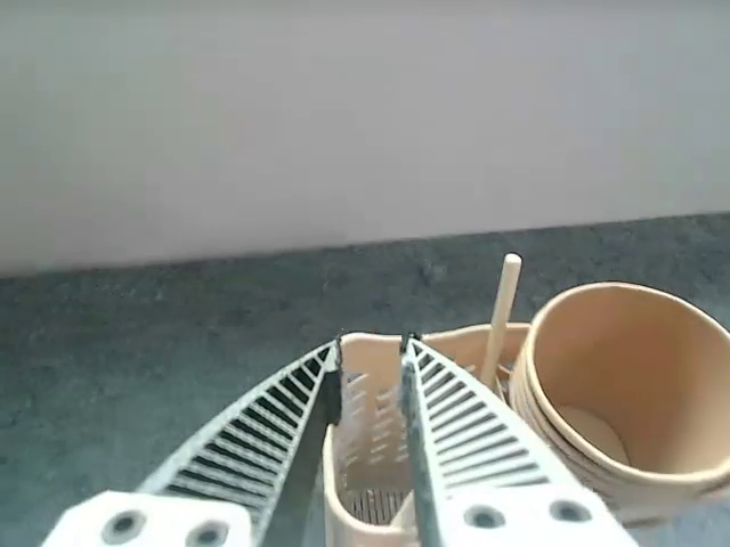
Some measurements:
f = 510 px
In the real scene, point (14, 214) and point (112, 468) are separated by two hundred three millimetres, point to point.
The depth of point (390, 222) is four hundred forty-four millimetres.
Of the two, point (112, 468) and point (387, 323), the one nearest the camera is point (112, 468).
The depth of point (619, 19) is three hundred thirty-seven millimetres.
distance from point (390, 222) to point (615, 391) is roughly two hundred fifty-three millimetres
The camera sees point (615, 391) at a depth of two hundred twenty-six millimetres.
